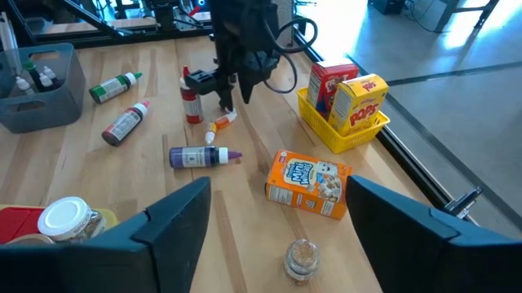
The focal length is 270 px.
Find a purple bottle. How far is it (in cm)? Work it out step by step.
Location: (189, 157)
Opposite edges: (169, 158), (241, 154)
Apparent size = sqrt((241 - 169)**2 + (158 - 154)**2) = 72 px
True size ~ 11.8 cm
Distance from the camera = focal length * true size / apparent size = 270 * 11.8 / 72 = 44.2 cm
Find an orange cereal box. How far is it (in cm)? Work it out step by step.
Location: (307, 179)
Opposite edges: (303, 209), (316, 158)
Apparent size = sqrt((316 - 303)**2 + (209 - 158)**2) = 53 px
True size ~ 8.1 cm
Distance from the camera = focal length * true size / apparent size = 270 * 8.1 / 53 = 41.3 cm
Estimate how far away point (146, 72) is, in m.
0.661
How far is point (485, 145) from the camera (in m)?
1.724
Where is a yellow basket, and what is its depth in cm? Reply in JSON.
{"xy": [339, 143], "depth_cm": 46.2}
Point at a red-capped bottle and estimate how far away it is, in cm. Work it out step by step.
Location: (191, 98)
Opposite edges: (184, 66), (196, 123)
Apparent size = sqrt((196 - 184)**2 + (123 - 66)**2) = 58 px
True size ~ 11.3 cm
Distance from the camera = focal length * true size / apparent size = 270 * 11.3 / 58 = 52.6 cm
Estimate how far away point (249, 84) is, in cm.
51.3
